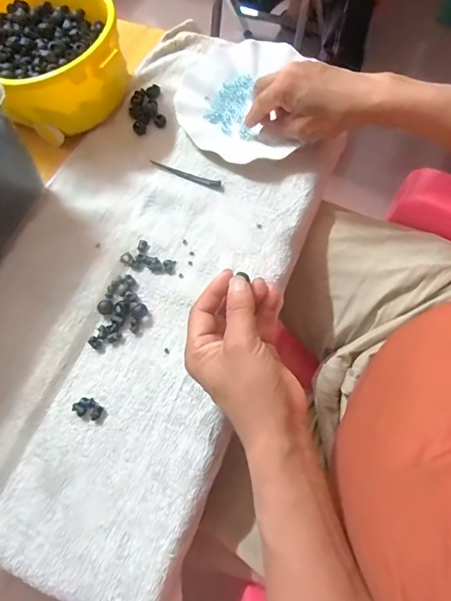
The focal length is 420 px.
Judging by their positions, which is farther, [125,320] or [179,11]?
[179,11]

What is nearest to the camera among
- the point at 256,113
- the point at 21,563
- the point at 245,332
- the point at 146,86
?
the point at 245,332

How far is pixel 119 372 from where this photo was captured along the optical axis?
40.5 centimetres

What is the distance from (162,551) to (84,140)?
1.437 feet

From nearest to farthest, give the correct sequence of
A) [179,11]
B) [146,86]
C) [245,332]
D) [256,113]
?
1. [245,332]
2. [256,113]
3. [146,86]
4. [179,11]

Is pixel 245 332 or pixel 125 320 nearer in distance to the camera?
pixel 245 332

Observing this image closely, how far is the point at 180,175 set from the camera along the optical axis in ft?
1.531

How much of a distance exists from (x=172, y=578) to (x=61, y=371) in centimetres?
19.4

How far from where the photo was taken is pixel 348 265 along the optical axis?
0.467 m

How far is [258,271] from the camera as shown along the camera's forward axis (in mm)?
418

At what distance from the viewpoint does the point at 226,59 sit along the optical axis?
0.499 m

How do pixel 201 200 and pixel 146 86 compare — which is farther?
pixel 146 86

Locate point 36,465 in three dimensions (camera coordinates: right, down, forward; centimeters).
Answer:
(-15.9, 13.6, 38.7)

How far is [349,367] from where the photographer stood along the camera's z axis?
43.6 cm

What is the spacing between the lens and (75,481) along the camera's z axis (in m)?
0.380

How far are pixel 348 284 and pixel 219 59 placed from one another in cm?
33.0

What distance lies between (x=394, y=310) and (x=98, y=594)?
1.183 ft

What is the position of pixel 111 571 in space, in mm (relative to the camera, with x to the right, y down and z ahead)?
(-86, 203, 357)

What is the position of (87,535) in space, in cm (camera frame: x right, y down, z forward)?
(-10.8, 18.2, 36.7)

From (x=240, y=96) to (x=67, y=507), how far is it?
1.506 ft

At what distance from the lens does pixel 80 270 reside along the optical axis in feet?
1.438

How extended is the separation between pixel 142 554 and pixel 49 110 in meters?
0.432

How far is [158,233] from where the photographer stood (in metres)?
0.443
